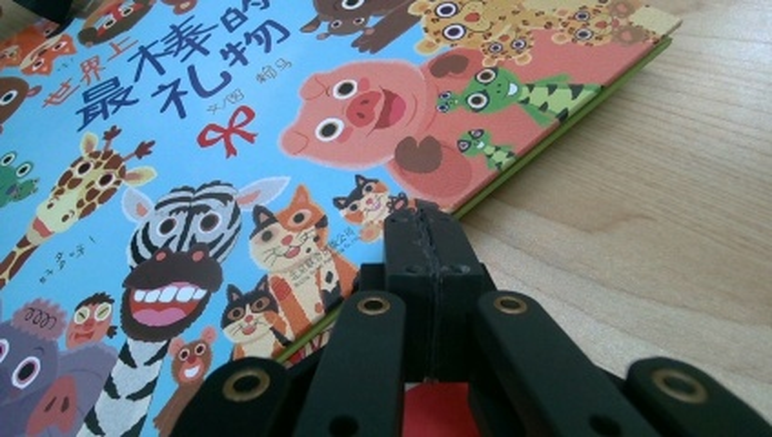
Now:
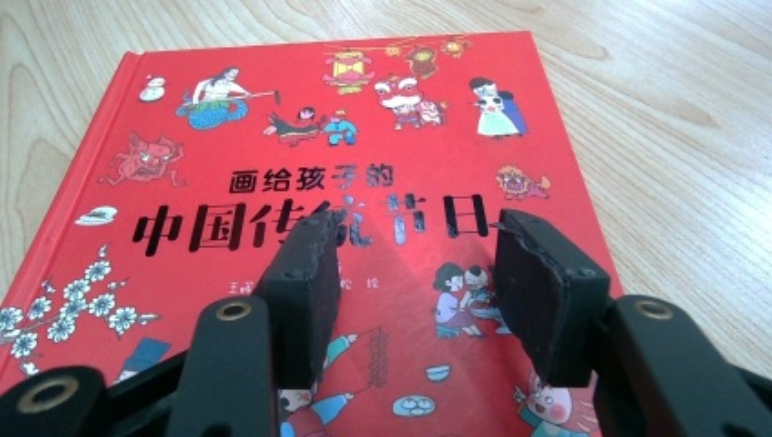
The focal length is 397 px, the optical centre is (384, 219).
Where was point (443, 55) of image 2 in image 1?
out of view
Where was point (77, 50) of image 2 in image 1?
out of view
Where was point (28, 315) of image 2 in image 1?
out of view
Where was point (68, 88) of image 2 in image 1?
out of view
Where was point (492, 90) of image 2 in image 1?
out of view
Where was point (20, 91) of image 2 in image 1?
out of view
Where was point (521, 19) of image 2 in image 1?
out of view
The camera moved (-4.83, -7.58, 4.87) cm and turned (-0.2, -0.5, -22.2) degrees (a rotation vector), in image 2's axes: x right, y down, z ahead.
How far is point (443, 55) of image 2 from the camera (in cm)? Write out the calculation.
In image 1: out of view, so can't triangulate
Depth by eye ≈ 16.0 cm
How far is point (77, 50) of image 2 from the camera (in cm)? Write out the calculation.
In image 1: out of view, so can't triangulate
Depth by eye ≈ 19.1 cm
